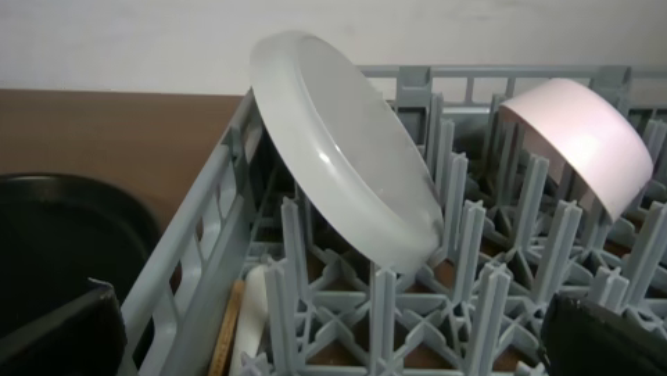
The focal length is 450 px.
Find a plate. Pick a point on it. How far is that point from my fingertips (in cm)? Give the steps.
Where the fingertips would meet: pixel (333, 314), depth: about 9.5 cm
Plate: pixel (345, 150), depth: about 24.9 cm
Forward = object depth - fingertip depth = 24.9 - 9.5 = 15.4 cm
Right of the fingertips: about 0.7 cm
Down from the fingertips: about -3.4 cm
Straight-line distance = sqrt(forward^2 + right^2 + down^2) = sqrt(15.4^2 + 0.7^2 + (-3.4)^2) = 15.8 cm
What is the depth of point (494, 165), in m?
0.413
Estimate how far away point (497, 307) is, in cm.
21.8
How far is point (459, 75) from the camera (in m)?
0.445
